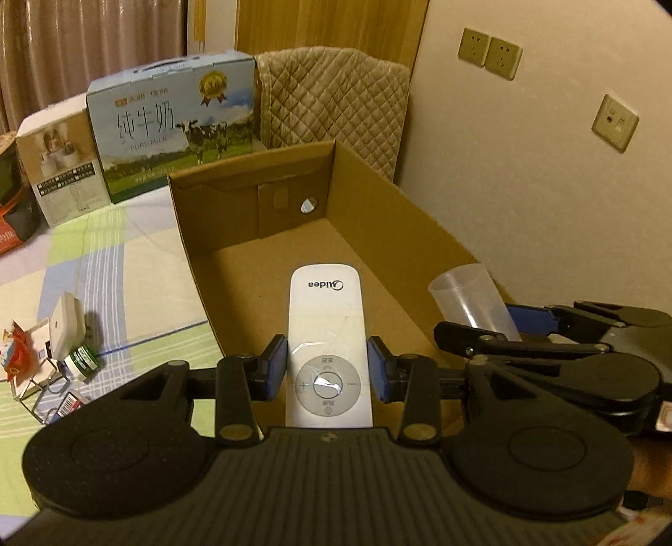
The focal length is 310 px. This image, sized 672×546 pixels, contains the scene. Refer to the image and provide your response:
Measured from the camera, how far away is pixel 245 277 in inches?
14.59

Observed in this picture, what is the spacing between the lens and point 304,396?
5.39 inches

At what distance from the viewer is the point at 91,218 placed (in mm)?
406

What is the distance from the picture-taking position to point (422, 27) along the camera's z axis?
64.1 cm

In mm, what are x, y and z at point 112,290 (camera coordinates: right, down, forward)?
(-274, 30, 329)

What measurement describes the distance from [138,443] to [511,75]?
31.25 inches

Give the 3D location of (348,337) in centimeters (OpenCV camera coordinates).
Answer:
(1.0, 3.5, 15.3)

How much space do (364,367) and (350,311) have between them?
1.25 inches

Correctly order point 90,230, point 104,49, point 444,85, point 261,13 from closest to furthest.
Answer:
point 90,230, point 261,13, point 444,85, point 104,49

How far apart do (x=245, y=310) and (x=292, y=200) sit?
156mm

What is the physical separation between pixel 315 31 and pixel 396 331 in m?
0.631

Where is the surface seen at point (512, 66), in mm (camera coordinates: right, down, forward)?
(407, -445, 499)

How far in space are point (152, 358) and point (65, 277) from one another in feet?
0.668

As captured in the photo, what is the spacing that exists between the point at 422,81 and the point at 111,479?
943 mm

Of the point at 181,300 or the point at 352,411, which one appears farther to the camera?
the point at 181,300

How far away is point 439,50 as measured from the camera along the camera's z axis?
644mm

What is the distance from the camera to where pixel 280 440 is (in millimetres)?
58

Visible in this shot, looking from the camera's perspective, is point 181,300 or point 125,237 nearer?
point 181,300

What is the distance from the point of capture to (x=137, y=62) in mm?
921

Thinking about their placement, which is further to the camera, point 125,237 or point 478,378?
point 125,237

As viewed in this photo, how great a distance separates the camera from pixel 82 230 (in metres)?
0.386

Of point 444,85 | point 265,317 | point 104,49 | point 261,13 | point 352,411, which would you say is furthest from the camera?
point 104,49

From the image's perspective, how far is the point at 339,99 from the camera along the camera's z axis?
647 mm
